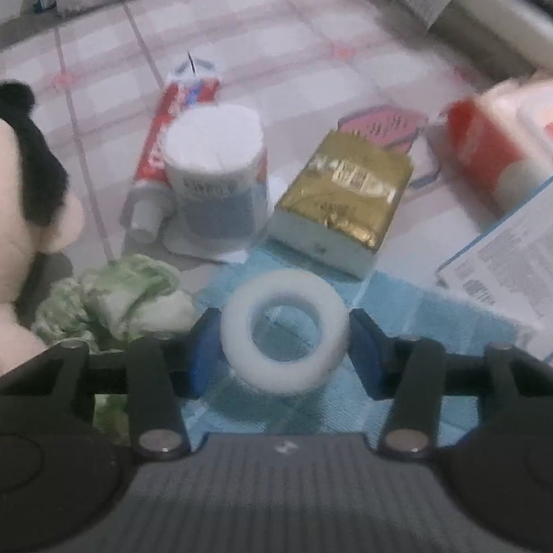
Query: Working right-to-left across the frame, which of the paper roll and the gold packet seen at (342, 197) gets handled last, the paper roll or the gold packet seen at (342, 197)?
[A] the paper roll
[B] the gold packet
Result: A
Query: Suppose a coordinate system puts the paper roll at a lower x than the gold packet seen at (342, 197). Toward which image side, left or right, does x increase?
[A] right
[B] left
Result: A
